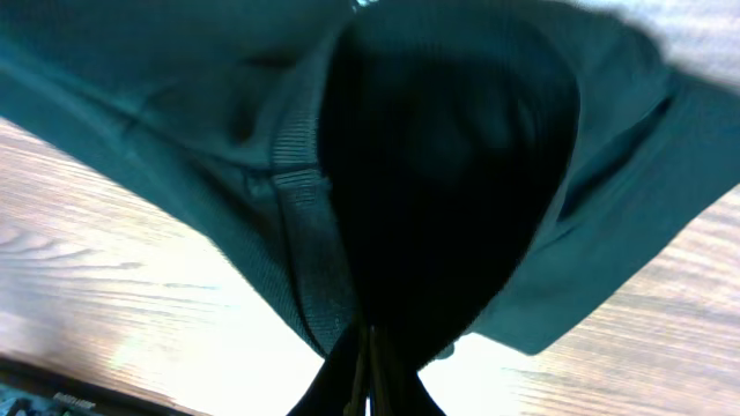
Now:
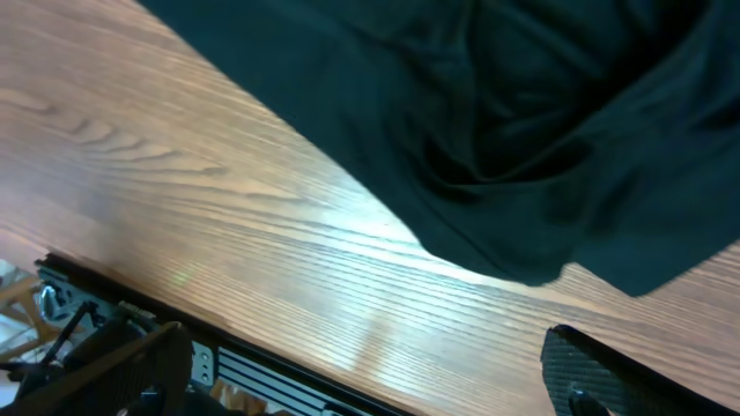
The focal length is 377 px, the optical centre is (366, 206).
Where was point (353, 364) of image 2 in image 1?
out of view
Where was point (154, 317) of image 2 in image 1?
[93, 406]
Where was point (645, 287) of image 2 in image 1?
[540, 343]
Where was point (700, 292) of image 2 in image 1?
[586, 344]
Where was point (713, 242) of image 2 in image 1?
[587, 302]
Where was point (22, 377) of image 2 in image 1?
out of view
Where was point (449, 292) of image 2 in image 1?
hidden
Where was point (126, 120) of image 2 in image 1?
[33, 223]
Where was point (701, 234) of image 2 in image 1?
[575, 296]
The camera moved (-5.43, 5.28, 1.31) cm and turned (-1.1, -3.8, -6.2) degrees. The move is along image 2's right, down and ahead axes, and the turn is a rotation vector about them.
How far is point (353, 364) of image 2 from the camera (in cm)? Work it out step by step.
In image 1: out of view, so can't triangulate
Depth by eye: about 37.3 cm
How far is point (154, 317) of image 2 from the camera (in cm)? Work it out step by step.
In image 1: (93, 406)
Lens distortion: small
Corrected for the turn = (93, 406) rotated by (1.1, 3.8, 6.2) degrees = (113, 361)
Shift in y = 361 - 317 = 44 px
Pixels from centre = 361 - 206 = 155 px
Depth = (focal length * move down - pixels from centre * move ahead) / shift = (377 * 5.28 - 155 * 1.31) / 44 = (1990.56 - 203.05) / 44 = 1787.51 / 44 = 40.6 cm
